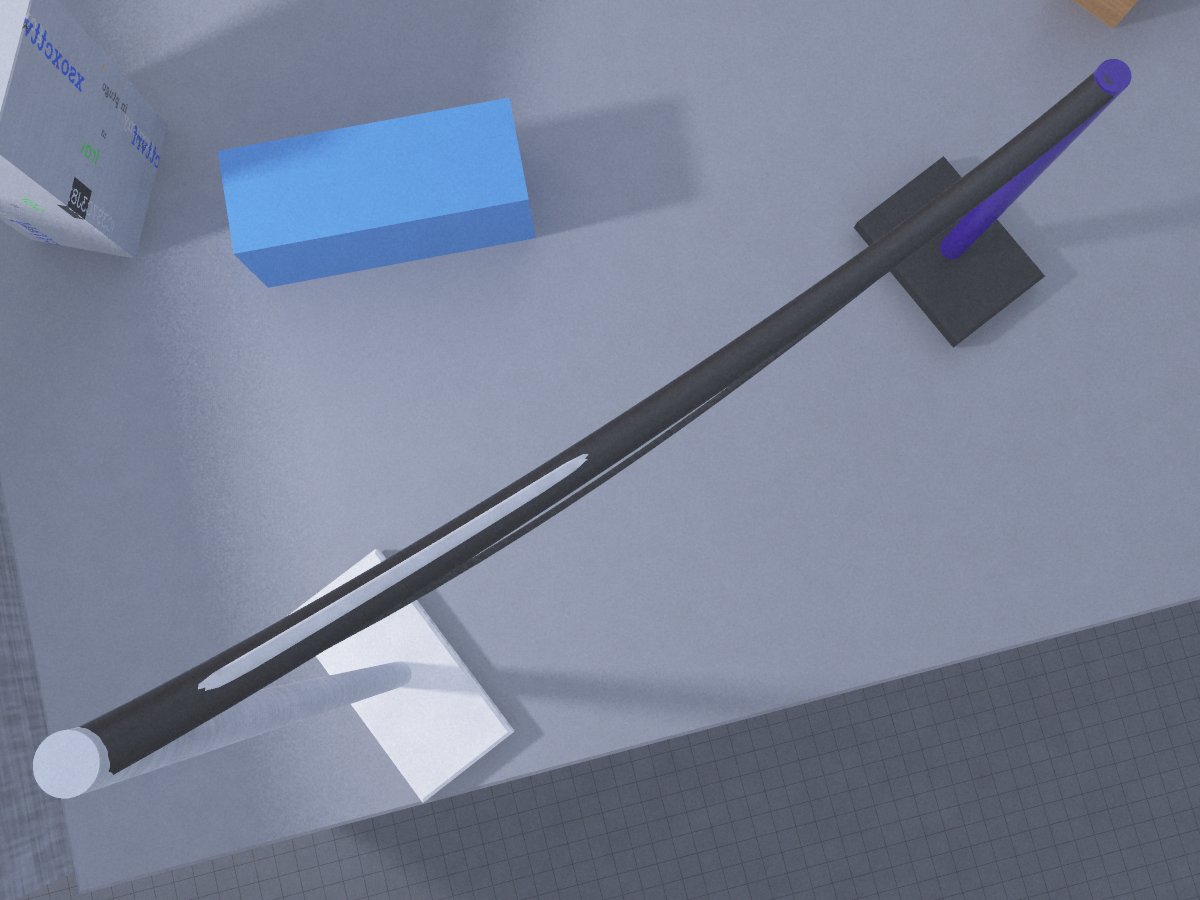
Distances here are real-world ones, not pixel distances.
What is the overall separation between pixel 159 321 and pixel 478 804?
93.1 cm

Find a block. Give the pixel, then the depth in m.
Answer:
[377,194], 0.665 m

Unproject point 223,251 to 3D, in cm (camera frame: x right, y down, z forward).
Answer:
(-22.5, -11.9, 73.2)

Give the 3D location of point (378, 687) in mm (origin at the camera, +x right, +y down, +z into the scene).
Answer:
(-106, 113, 585)

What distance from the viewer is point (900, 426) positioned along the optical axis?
0.716 meters

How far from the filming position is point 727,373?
445 millimetres

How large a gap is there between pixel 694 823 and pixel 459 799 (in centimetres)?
28.9

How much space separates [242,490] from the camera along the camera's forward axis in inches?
28.04

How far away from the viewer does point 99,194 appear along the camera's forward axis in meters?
0.671

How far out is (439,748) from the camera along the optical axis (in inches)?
26.66

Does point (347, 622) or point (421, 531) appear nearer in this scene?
point (347, 622)

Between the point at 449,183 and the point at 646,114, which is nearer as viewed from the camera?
the point at 449,183

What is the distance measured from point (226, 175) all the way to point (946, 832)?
1203mm

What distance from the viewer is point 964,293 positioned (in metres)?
0.712

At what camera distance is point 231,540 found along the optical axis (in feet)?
2.324

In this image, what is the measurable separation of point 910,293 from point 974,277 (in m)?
0.037

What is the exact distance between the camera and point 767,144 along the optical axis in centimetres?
74.0

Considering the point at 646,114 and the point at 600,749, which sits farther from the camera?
the point at 646,114
